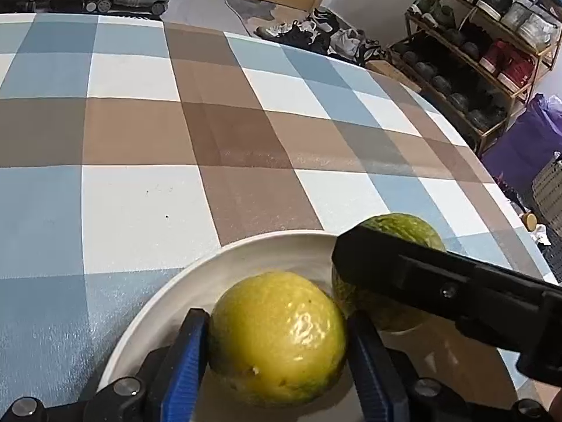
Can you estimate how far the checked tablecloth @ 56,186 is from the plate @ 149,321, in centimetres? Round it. Straight line: 10 cm.
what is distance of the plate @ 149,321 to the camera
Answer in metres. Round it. Depth: 0.11 m.
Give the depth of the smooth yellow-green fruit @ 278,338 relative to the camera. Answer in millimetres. Roughly 97 mm from the viewpoint.
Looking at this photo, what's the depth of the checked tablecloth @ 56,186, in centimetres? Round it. 15 cm, roughly.
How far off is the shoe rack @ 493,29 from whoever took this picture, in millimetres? That's 1166 mm.
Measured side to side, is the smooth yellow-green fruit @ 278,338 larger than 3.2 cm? Yes
